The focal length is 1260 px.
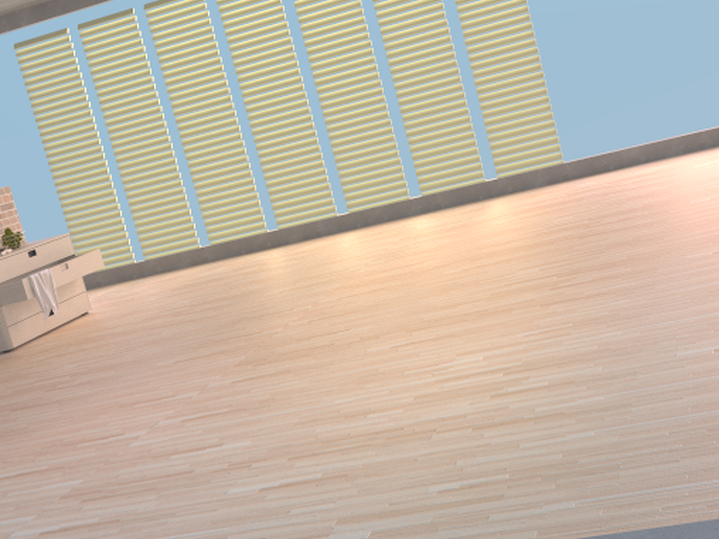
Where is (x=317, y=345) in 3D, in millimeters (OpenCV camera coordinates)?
(-190, 348, 5693)

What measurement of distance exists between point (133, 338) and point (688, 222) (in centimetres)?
325

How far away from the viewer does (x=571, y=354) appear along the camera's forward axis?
14.2 feet

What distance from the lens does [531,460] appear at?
3.30 metres

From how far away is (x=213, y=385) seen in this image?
5.41 metres

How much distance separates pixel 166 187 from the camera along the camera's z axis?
35.4 ft

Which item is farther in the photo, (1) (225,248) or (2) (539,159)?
(1) (225,248)

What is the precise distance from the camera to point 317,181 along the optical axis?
1044 centimetres

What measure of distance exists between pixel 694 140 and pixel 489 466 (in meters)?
6.75

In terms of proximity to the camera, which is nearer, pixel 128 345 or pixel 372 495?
pixel 372 495

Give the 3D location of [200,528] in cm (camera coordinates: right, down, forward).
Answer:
(-44, 72, 346)

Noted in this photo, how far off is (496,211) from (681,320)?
4698 millimetres

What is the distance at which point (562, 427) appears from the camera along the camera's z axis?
352 centimetres

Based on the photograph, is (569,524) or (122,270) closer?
(569,524)

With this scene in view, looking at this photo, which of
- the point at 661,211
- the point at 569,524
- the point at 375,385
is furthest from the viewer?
the point at 661,211

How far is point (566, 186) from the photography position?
9.51 meters

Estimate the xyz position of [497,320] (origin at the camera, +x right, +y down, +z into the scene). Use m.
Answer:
(0.57, 0.21, 5.22)

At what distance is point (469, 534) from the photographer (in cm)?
289

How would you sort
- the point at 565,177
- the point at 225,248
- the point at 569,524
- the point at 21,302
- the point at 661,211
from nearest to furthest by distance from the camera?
the point at 569,524
the point at 661,211
the point at 21,302
the point at 565,177
the point at 225,248

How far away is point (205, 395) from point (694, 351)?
7.04 ft

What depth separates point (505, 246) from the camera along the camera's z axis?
7223 millimetres

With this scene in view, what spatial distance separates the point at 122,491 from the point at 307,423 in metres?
0.67

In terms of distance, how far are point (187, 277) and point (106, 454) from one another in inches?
214
